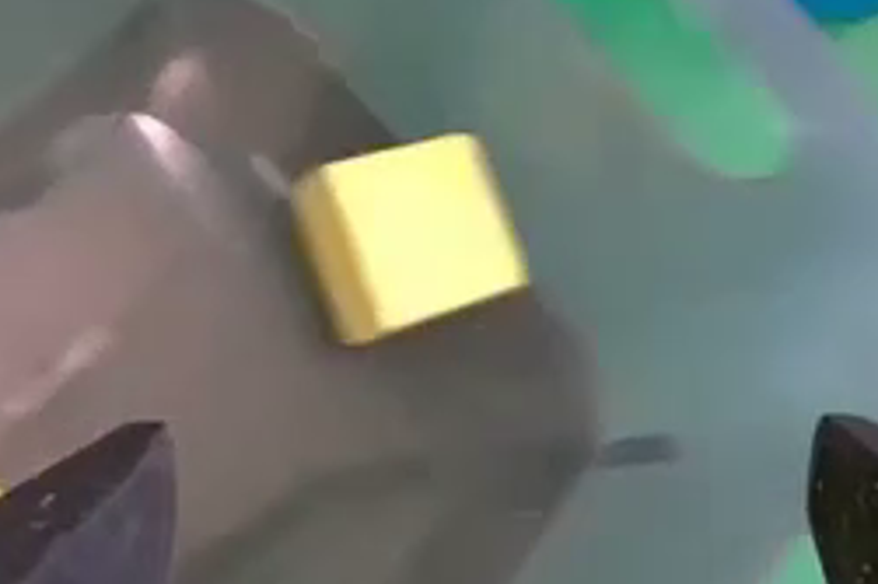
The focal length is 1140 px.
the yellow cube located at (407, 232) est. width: 1.4 inches
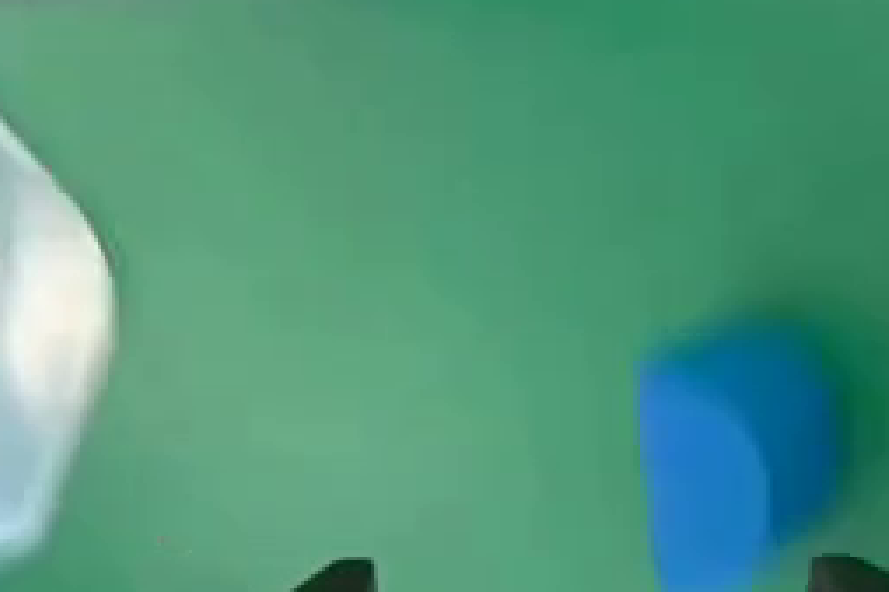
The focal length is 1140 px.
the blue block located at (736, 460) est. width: 1.3 inches
